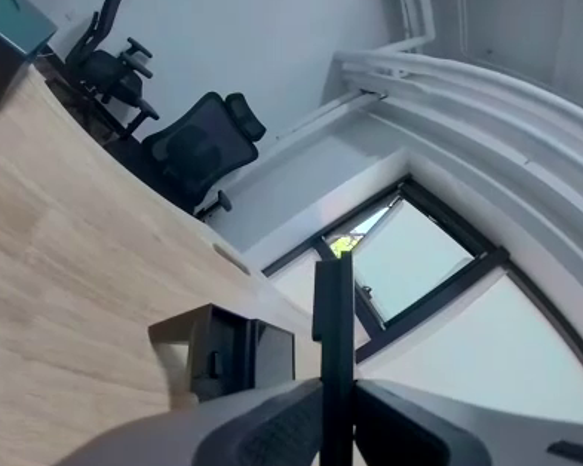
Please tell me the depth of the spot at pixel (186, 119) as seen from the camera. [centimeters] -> 124.7cm
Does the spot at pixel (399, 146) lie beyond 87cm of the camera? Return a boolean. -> true
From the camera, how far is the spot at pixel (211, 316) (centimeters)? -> 16.2cm
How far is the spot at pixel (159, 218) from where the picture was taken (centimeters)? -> 34.2cm
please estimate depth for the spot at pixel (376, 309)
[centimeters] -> 140.9cm
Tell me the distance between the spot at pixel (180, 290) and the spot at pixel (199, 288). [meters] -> 0.042m
